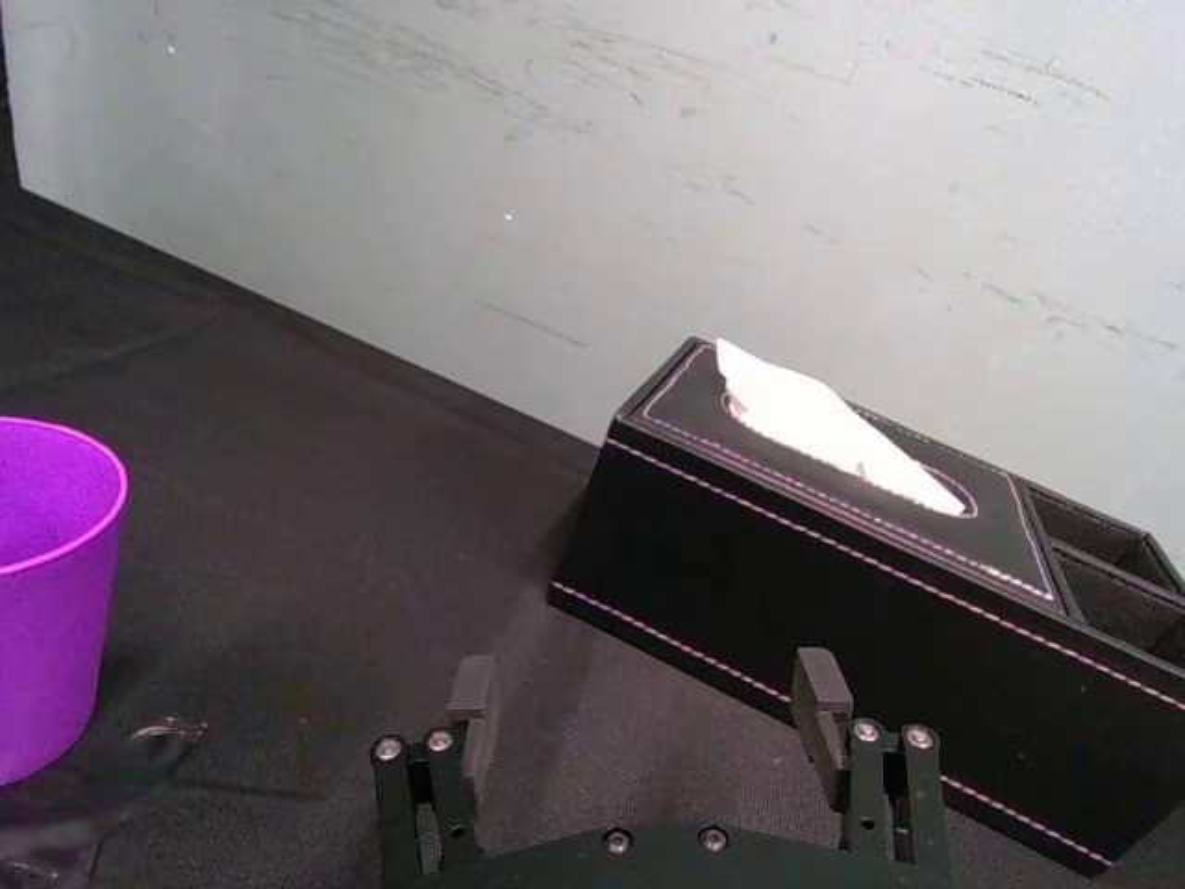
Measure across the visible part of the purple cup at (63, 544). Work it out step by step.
True size: about 9.0 cm
Opposite edges: (63, 426), (63, 752)
Apparent size = 752 - 426 = 326 px
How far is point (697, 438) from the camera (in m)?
0.273
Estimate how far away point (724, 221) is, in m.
0.613
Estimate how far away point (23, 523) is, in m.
0.204
